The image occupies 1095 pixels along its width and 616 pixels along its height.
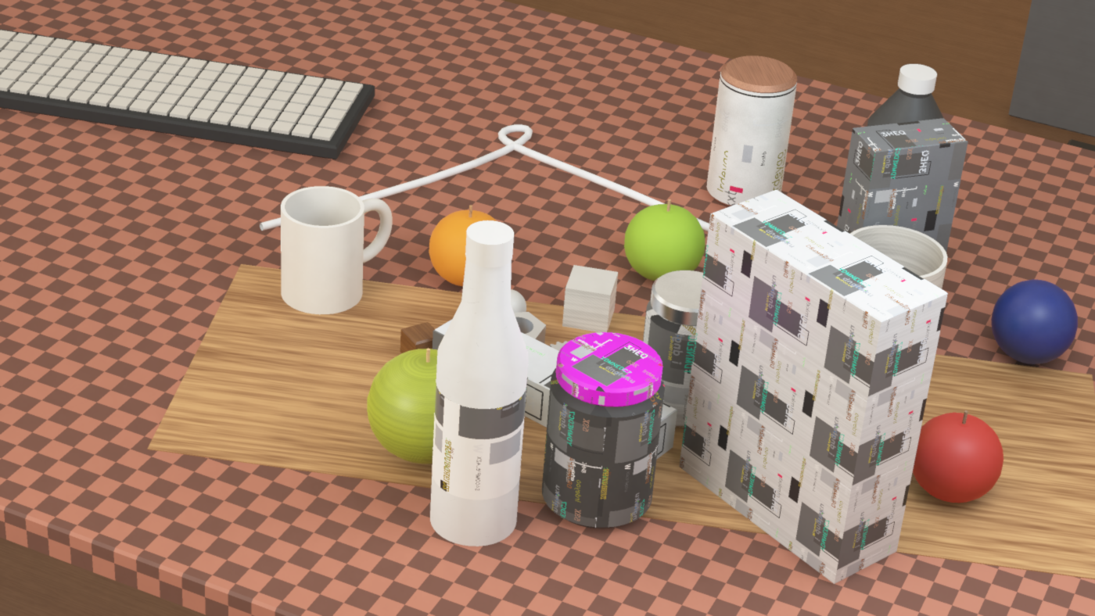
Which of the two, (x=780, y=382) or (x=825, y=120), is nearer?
(x=780, y=382)

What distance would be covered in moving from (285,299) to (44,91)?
39.5 centimetres

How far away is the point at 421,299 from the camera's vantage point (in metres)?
1.704

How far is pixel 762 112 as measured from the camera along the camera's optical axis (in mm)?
1807

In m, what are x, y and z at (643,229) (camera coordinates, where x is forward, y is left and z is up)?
(1.721, -0.078, 0.064)

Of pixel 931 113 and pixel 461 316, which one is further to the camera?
pixel 931 113

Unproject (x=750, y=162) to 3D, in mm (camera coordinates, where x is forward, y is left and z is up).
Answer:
(1833, -175, 125)

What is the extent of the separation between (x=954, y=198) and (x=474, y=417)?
1.670ft

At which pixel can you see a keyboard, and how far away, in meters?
(180, 94), 1.941 meters

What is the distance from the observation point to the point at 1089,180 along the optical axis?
1.952 meters

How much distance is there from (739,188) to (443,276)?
0.297 m

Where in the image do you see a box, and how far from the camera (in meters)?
(809, 381), 1.394 meters

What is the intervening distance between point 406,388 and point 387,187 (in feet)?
1.359

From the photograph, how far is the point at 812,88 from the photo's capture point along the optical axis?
6.807 feet

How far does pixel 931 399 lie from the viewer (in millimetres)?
1632

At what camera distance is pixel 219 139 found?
1.902 meters

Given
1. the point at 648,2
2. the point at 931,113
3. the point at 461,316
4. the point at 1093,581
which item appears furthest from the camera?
the point at 648,2

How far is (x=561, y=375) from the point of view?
142.3 cm

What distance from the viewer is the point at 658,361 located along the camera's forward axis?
1437 millimetres
